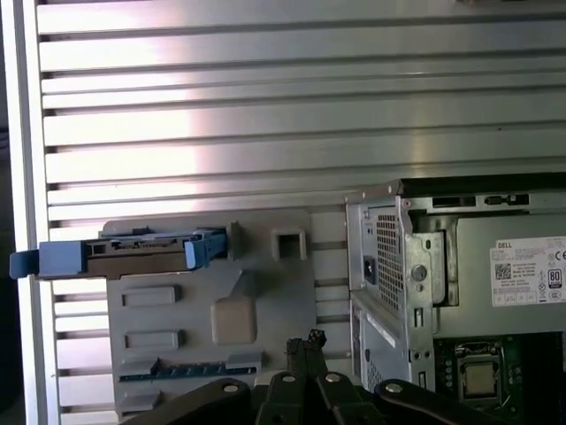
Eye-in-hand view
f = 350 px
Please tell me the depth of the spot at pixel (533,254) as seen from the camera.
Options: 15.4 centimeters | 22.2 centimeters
22.2 centimeters
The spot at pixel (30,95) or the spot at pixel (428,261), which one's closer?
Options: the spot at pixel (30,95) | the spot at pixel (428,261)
the spot at pixel (428,261)
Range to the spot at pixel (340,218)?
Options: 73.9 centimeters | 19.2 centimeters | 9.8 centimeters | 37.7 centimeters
37.7 centimeters
